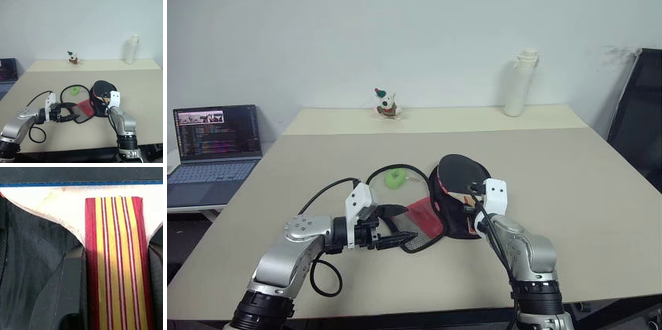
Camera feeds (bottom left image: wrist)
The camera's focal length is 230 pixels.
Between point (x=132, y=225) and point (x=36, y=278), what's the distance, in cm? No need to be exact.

6 centimetres.

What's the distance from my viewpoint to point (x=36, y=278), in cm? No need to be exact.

12 centimetres.

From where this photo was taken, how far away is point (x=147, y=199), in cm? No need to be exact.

9 centimetres.

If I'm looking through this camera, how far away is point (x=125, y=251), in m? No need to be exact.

0.08 metres.

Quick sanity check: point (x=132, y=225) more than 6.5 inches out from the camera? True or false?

False.

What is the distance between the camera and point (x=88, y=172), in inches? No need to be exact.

4 inches.

